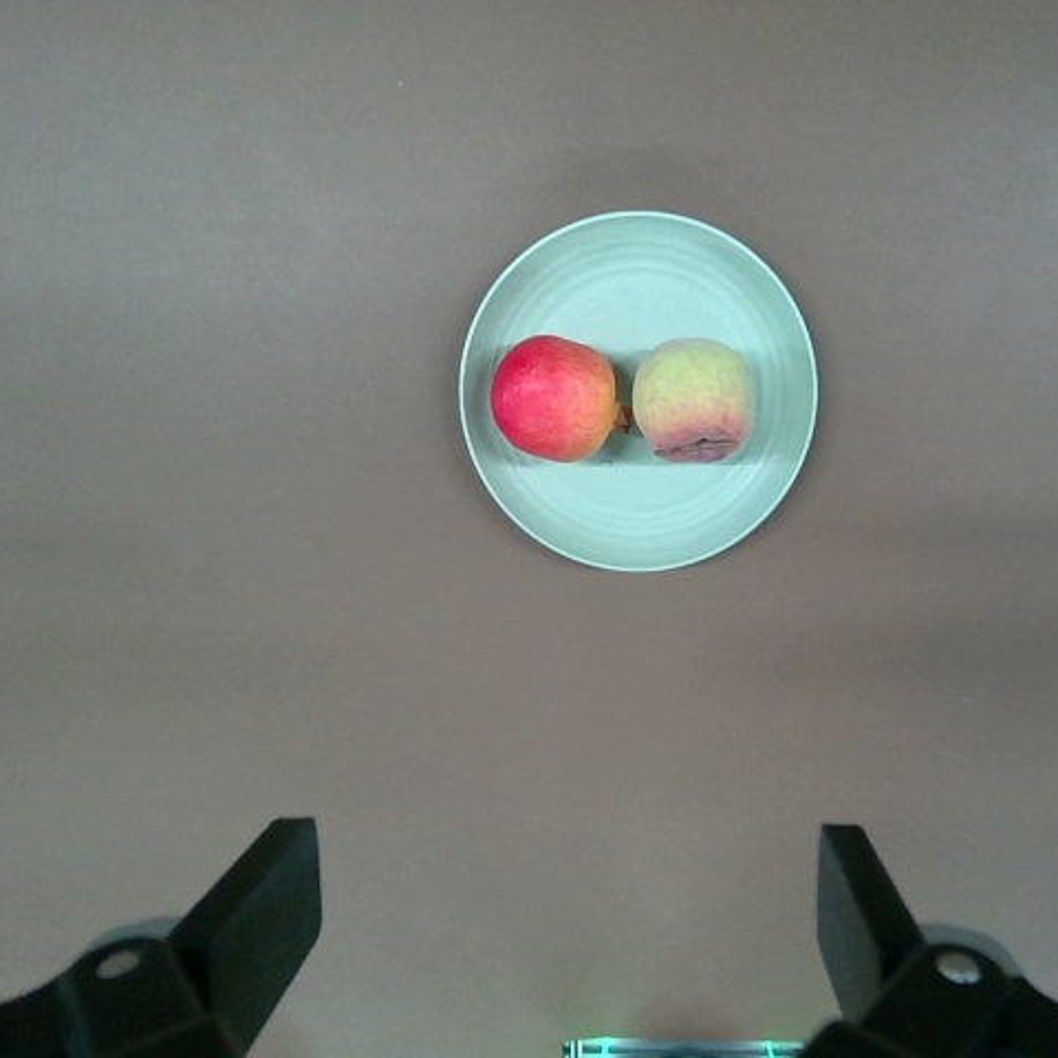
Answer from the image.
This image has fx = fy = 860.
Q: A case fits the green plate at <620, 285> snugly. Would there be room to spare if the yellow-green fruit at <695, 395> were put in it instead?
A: yes
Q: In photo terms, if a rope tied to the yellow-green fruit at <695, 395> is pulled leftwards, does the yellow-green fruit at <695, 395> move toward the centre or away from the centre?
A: toward the centre
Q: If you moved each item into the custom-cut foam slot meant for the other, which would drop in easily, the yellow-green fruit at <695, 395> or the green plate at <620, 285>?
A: the yellow-green fruit
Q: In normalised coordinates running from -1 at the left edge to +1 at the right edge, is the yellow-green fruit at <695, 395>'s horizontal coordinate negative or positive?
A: positive
